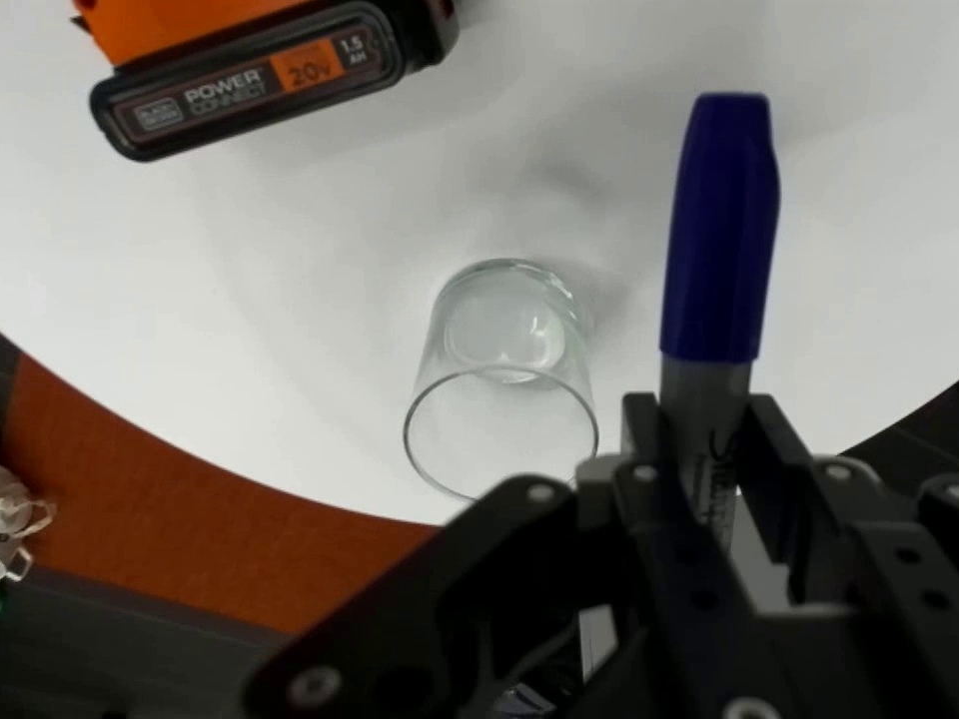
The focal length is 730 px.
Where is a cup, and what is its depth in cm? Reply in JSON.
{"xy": [501, 420], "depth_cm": 36.2}
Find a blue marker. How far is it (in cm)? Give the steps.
Pixel: (728, 176)
Edges: (663, 310), (762, 323)
Apparent size = √((762 - 663)² + (323 - 310)²) = 100 px
Actual size ≈ 1.9 cm
Distance = focal length · actual size / apparent size = 730 · 1.9 / 100 = 13.9 cm
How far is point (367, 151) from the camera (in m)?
0.32
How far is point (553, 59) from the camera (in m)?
0.30
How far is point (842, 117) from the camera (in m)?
0.31
